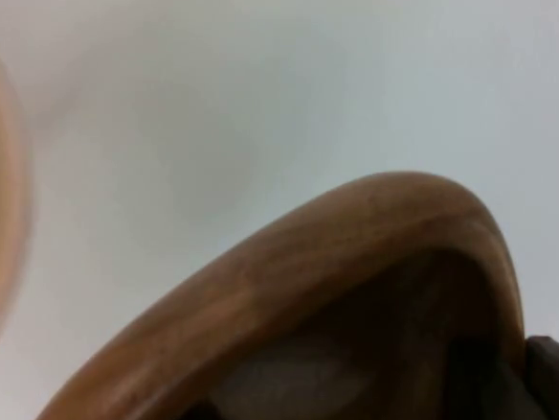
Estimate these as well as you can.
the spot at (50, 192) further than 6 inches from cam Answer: yes
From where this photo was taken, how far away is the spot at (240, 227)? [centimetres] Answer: 32.2 centimetres
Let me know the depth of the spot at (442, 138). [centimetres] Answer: 37.3 centimetres
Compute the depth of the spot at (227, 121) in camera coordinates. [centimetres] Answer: 32.3 centimetres
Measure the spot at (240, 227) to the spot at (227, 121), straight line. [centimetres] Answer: 5.9 centimetres
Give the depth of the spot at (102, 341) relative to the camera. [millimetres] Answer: 293 millimetres
